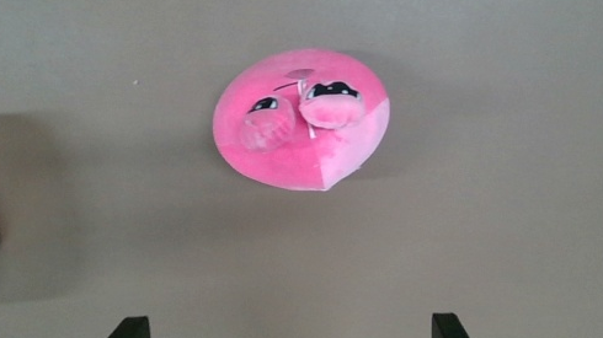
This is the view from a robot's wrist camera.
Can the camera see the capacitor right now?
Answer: Nope.
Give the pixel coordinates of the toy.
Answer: (303,118)
